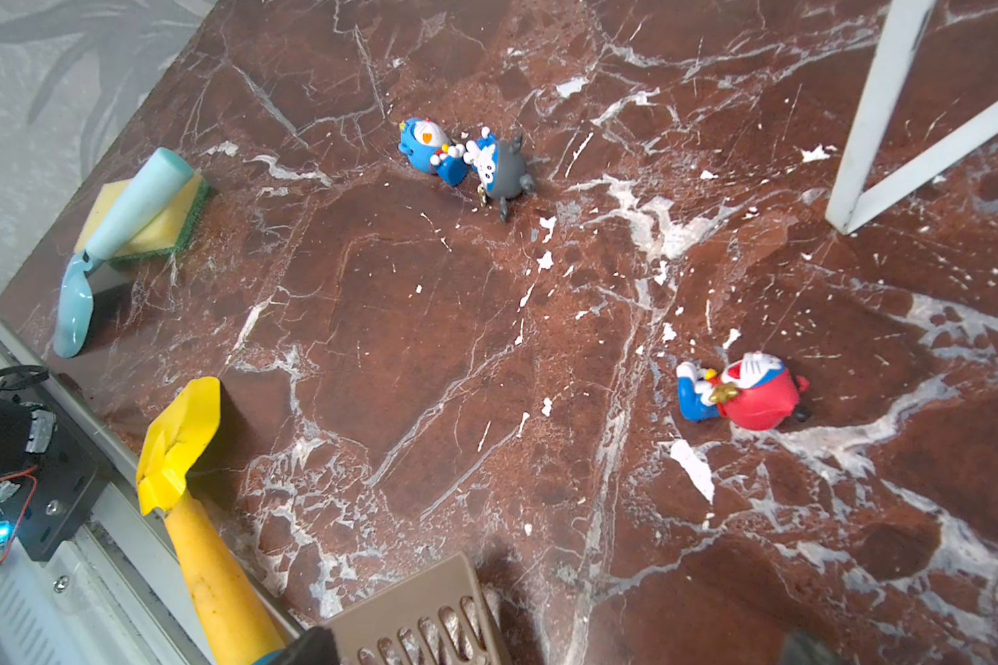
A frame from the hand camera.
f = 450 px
As viewed by the camera, the gripper fingers sit, relative to the blue toy @ (424, 140), on the right.
Gripper direction (vertical, image) to get away from the grey toy @ (495, 159): down.
the location of the grey toy @ (495, 159) relative to the blue toy @ (424, 140), in camera left/right, up/down, forward/back: 1.9 inches to the right, 1.0 inches down and 1.2 inches back
